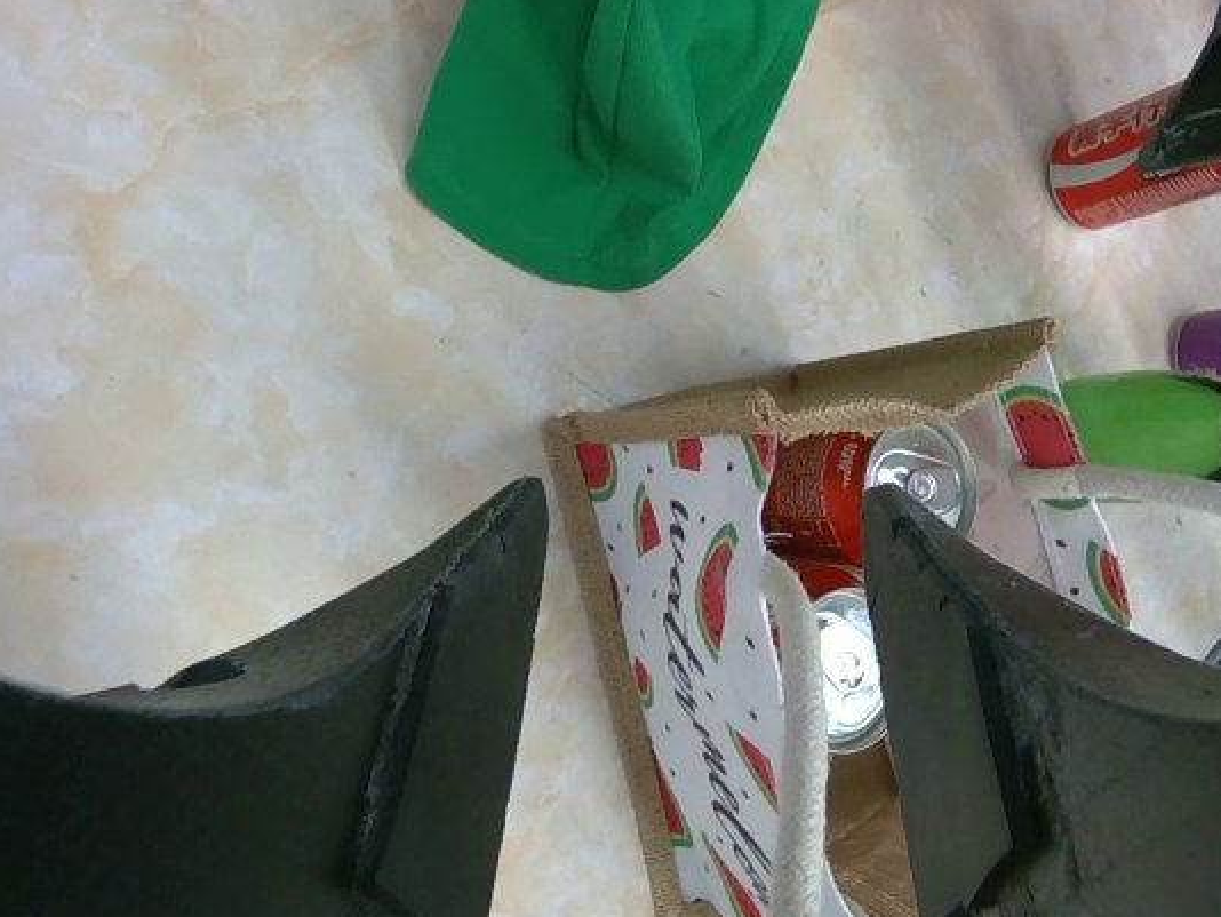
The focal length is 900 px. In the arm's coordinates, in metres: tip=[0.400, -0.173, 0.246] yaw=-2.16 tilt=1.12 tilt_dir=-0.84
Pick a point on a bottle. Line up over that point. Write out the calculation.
Bottle: at (1203, 426)
Spot straight below the gripper: (454, 539)
Gap right in the image ≈ 0.324 m
Gap up in the image ≈ 0.052 m
Image right, in the arm's axes = (cos(yaw), sin(yaw)) = (cos(-2.16), sin(-2.16)) = (-0.556, -0.831)
Image up, in the arm's axes = (-sin(yaw), cos(yaw)) = (0.831, -0.556)
Move = gap right · image right + gap up · image up = 0.324 · (-0.556, -0.831) + 0.052 · (0.831, -0.556) = (-0.137, -0.298) m
Target = tip + move = (0.400, -0.173) + (-0.137, -0.298) = (0.263, -0.471) m
Distance to move = √((-0.137)² + (-0.298)²) = 0.328 m
Already lined up (within 0.02 m)? 0.328 ≥ 0.02, so no
